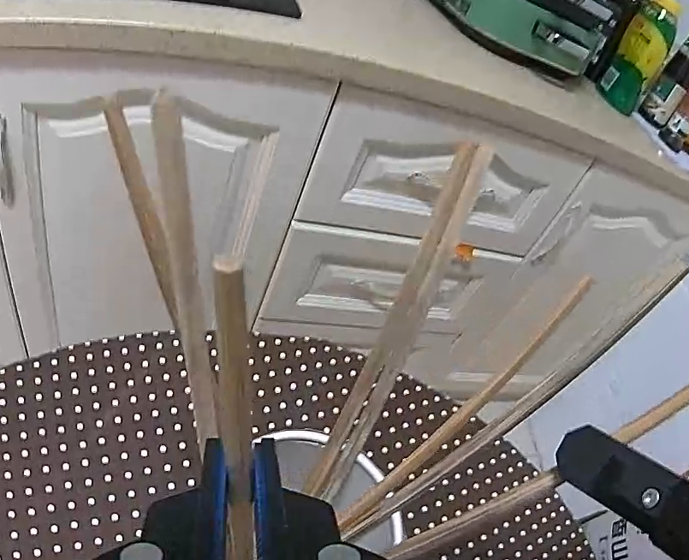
What's the distance to the spot at pixel 561,213 from the camera position? Reply in plain English.
Relative to the camera, the spot at pixel 561,213 sits at a depth of 78.3 cm.
Determine whether the spot at pixel 426,136 or the spot at pixel 635,101 is closer to the camera. Reply in plain English.
Between the spot at pixel 426,136 and the spot at pixel 635,101, the one that comes first in depth is the spot at pixel 426,136.
what depth is the spot at pixel 659,350 at
Reply in plain English.
As far as I can tell, the spot at pixel 659,350 is 97.6 cm from the camera.
Is the spot at pixel 304,386 at less than 17 cm from the camera? (yes/no)
No.
